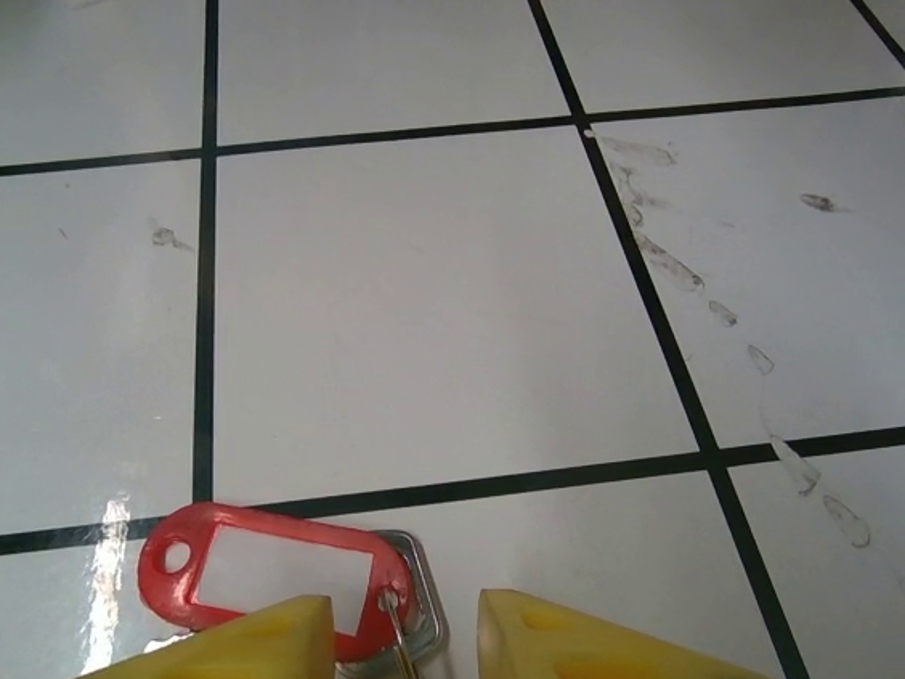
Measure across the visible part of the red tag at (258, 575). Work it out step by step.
True span ≈ 5.0 cm
Edge pixels: (143, 550), (409, 608)
Span in pixels = √((409 - 143)² + (608 - 550)²) = 272 px
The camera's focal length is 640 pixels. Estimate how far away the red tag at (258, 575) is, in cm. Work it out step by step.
Distance = focal length × true span / span in pixels = 640 × 5.0 / 272 = 11.8 cm
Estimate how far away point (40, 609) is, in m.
0.11
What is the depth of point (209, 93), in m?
0.18
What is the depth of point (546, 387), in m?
0.13
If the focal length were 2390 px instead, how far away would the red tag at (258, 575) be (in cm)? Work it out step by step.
Distance = focal length × true span / span in pixels = 2390 × 5.0 / 272 = 43.9 cm
